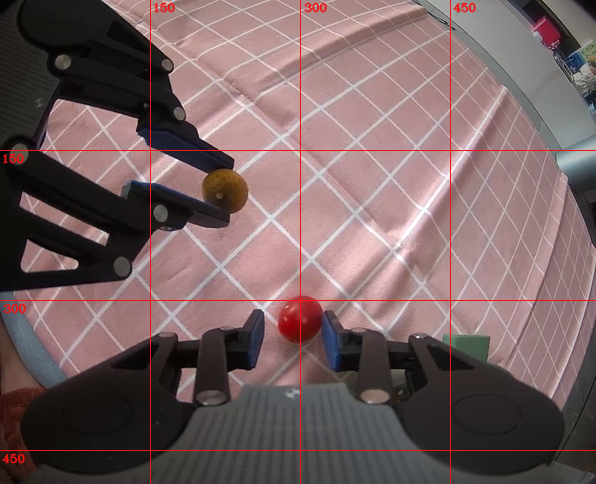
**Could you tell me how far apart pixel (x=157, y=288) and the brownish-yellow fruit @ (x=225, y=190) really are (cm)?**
That's roughly 8.0 cm.

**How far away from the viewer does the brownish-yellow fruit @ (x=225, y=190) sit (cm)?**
It's 12.2 cm away.

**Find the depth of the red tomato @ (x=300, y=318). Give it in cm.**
Its depth is about 13.5 cm.

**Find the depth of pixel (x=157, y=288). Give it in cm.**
About 15.5 cm.

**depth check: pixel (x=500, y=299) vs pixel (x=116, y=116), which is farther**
My answer is pixel (x=500, y=299).

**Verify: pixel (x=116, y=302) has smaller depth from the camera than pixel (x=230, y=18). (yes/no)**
yes

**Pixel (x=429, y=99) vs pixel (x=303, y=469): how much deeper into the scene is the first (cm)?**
by 17.7 cm

